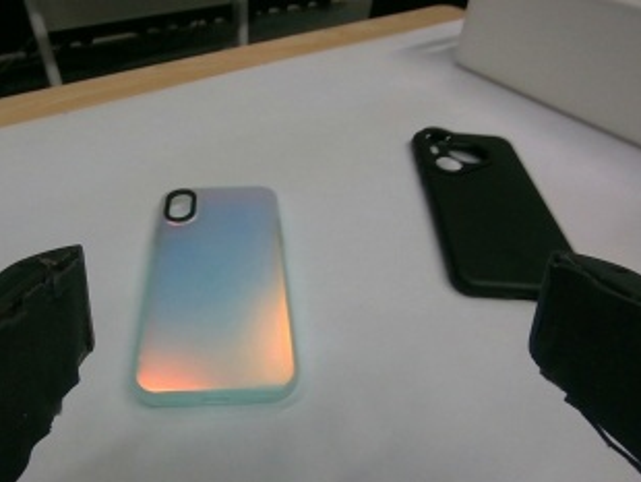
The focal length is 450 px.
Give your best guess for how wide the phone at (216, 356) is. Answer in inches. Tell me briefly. Close to 2.8 inches.
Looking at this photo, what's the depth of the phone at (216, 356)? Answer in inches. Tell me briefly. About 7.9 inches from the camera.
